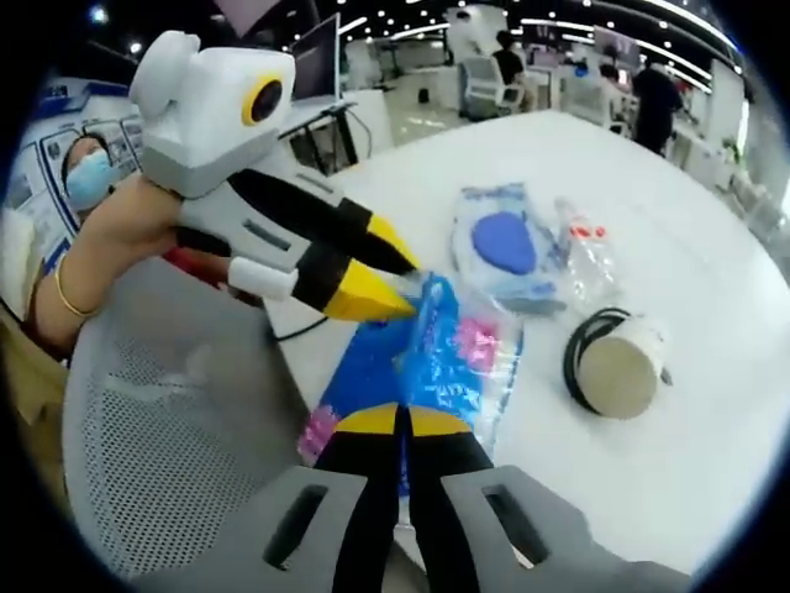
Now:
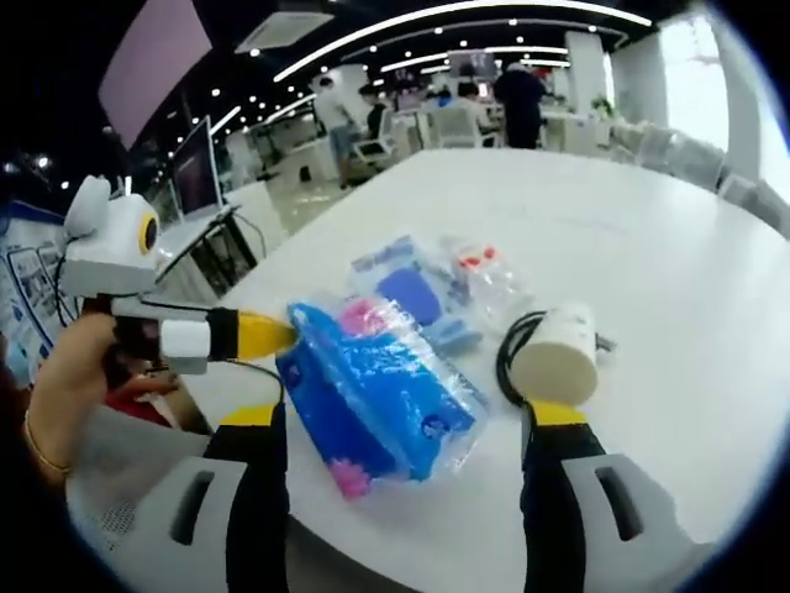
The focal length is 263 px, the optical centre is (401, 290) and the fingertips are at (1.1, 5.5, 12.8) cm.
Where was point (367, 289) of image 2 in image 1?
[470, 218]
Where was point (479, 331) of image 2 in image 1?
[565, 302]
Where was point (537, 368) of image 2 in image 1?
[607, 362]
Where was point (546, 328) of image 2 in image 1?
[631, 327]
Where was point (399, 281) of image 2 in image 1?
[503, 222]
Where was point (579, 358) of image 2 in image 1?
[648, 371]
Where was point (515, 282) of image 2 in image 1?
[613, 271]
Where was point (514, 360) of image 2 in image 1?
[591, 344]
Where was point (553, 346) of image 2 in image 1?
[633, 347]
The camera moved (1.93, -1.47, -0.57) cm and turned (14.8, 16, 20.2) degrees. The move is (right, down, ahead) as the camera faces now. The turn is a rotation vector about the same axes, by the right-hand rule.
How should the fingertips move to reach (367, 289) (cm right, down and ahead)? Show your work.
Same point in image 1: (470, 218)
Lens distortion: too large to triangulate
Depth ≈ 35.3 cm
Right of the camera = (x - centre x) × depth / focal length = (367 - 401) × 35.3 / 263 = -4.6 cm
Down from the camera = (y - centre y) × depth / focal length = (289 - 290) × 35.3 / 263 = -0.1 cm
From the fingertips = (right, down, depth) - fingertips = (-4.6, -0.1, 35.3) - (1.1, 5.5, 12.8) = (-5.7, -5.6, 22.5) cm
Between the fingers? no
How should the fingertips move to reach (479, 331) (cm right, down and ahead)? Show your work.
Same point in image 1: (565, 302)
Lens distortion: too large to triangulate
Depth ≈ 24.9 cm
Right of the camera ≈ 7.7 cm
Down from the camera ≈ 4.0 cm
From the fingertips = (right, down, depth) - fingertips = (7.7, 4.0, 24.9) - (1.1, 5.5, 12.8) = (6.6, -1.5, 12.1) cm
Between the fingers? no
